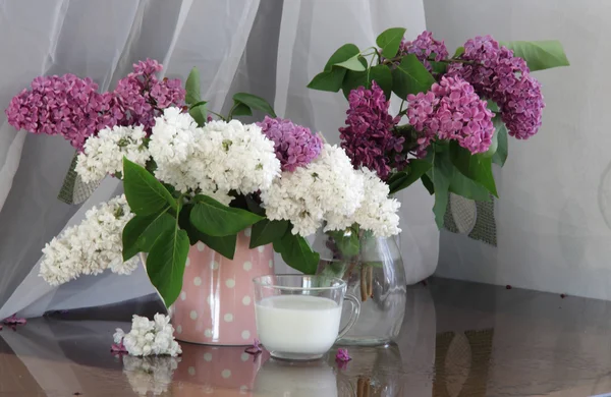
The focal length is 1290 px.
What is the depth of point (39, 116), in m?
1.46
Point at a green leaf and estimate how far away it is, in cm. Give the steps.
Pixel: (168, 264)
Opposite edges: (166, 306), (175, 227)
Size in pixels = sqrt((175 - 166)^2 + (306 - 227)^2) = 80 px
Actual size: about 8.5 cm
Distance from the camera = focal length * actual size / size in pixels = 1290 * 8.5 / 80 = 137.1 cm
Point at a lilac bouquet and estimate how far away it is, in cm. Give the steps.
Pixel: (192, 176)
Opposite edges: (9, 121), (397, 216)
Size in pixels = sqrt((397 - 9)^2 + (216 - 121)^2) = 399 px
Actual size: about 43.7 cm
Distance from the camera = focal length * actual size / size in pixels = 1290 * 43.7 / 399 = 141.3 cm
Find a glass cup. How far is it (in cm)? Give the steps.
Pixel: (300, 314)
Opposite edges: (256, 317), (359, 310)
Size in pixels = sqrt((359 - 256)^2 + (317 - 310)^2) = 103 px
Actual size: about 11.5 cm
Distance from the camera = focal length * actual size / size in pixels = 1290 * 11.5 / 103 = 144.0 cm
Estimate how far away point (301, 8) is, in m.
1.84
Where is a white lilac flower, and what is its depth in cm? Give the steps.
Pixel: (212, 156)
Opposite edges: (150, 143), (279, 170)
Size in pixels = sqrt((279 - 150)^2 + (170 - 143)^2) = 132 px
Actual size: about 14.0 cm
Distance from the camera = focal length * actual size / size in pixels = 1290 * 14.0 / 132 = 136.8 cm
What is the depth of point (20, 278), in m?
1.62
